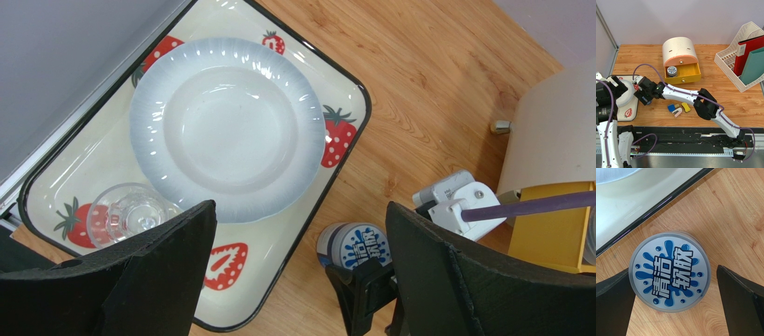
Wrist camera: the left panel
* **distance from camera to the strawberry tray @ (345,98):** 16.5 inches
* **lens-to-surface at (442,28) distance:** 19.7 inches
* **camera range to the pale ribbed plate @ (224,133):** 13.9 inches
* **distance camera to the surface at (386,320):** 15.3 inches
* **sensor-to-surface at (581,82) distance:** 13.7 inches
